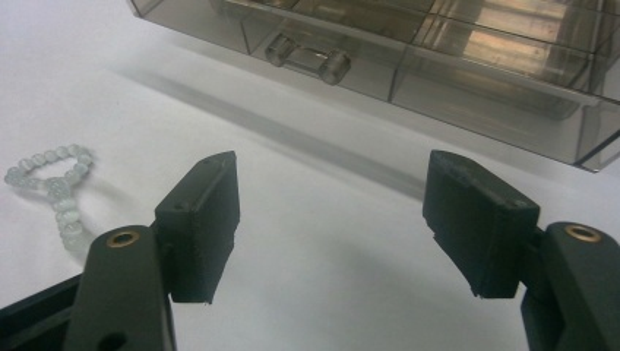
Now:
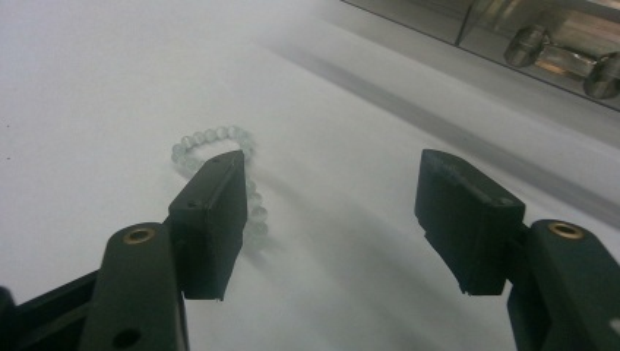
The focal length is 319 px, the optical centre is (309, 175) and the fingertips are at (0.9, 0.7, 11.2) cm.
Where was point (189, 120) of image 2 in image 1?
[31, 144]
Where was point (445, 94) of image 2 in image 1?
[271, 98]
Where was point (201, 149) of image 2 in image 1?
[42, 170]
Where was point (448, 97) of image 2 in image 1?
[274, 100]
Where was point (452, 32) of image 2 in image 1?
[242, 45]
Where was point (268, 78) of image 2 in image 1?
[114, 99]
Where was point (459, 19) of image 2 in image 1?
[240, 34]
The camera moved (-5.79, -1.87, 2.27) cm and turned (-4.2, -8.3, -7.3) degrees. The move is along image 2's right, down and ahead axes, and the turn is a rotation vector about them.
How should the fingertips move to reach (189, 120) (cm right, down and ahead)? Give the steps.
In image 1: (31, 144)
Lens distortion: small
Corrected for the turn = (31, 144) rotated by (4.2, 8.3, 7.3) degrees = (107, 95)
Shift in x = 107 - 189 = -82 px
Pixels from centre = 107 - 309 = -202 px
Depth = (focal length * move right - pixels from centre * move ahead) / shift = (319 * (-5.79) - (-202) * 2.27) / (-82) = (-1847.01 - (-458.54)) / (-82) = -1388.47 / (-82) = 16.9 cm
Right of the camera = (x - centre x) * depth / focal length = (189 - 309) * 16.9 / 319 = -6.4 cm
Down from the camera = (y - centre y) * depth / focal length = (120 - 175) * 16.9 / 319 = -2.9 cm
Offset = (right, down, depth) - fingertips = (-6.4, -2.9, 16.9) - (0.9, 0.7, 11.2) = (-7.3, -3.6, 5.7) cm
Would the fingertips close on that exact spot? no
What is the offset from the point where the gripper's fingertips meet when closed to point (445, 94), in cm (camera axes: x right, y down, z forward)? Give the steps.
In image 1: (271, 98)
Lens distortion: small
Corrected for the turn = (271, 98) rotated by (4.2, 8.3, 7.3) degrees = (329, 72)
Shift in x = 329 - 445 = -116 px
Pixels from centre = 329 - 309 = 20 px
Depth = (focal length * move right - pixels from centre * move ahead) / shift = (319 * (-5.79) - 20 * 2.27) / (-116) = (-1847.01 - 45.4) / (-116) = -1892.41 / (-116) = 16.3 cm
Right of the camera = (x - centre x) * depth / focal length = (445 - 309) * 16.3 / 319 = 6.9 cm
Down from the camera = (y - centre y) * depth / focal length = (94 - 175) * 16.3 / 319 = -4.1 cm
Offset = (right, down, depth) - fingertips = (6.9, -4.1, 16.3) - (0.9, 0.7, 11.2) = (6.0, -4.8, 5.1) cm
Would the fingertips close on that exact spot? no
